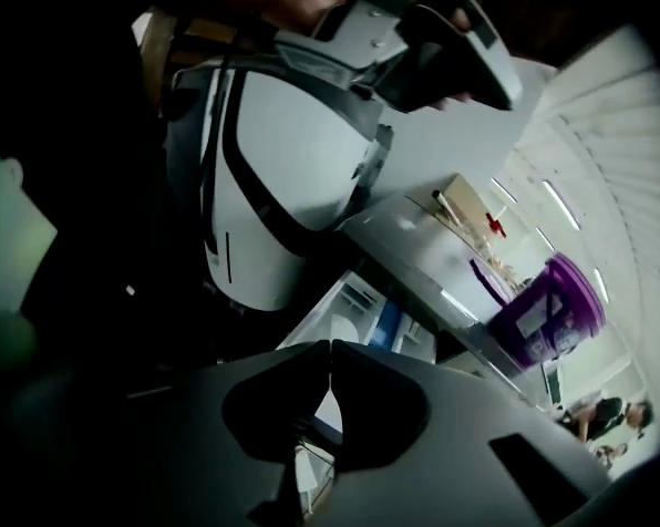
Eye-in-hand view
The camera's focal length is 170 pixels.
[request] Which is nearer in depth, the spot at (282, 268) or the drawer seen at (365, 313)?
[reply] The drawer seen at (365, 313).
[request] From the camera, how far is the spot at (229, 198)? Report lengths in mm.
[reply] Around 379 millimeters.
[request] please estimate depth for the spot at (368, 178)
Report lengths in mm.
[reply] Around 1028 millimeters.
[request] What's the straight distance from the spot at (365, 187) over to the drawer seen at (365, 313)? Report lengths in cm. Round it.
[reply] Around 110 centimeters.
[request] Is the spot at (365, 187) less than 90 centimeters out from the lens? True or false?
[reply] False.
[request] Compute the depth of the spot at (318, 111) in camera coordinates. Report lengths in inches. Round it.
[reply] Around 10 inches.
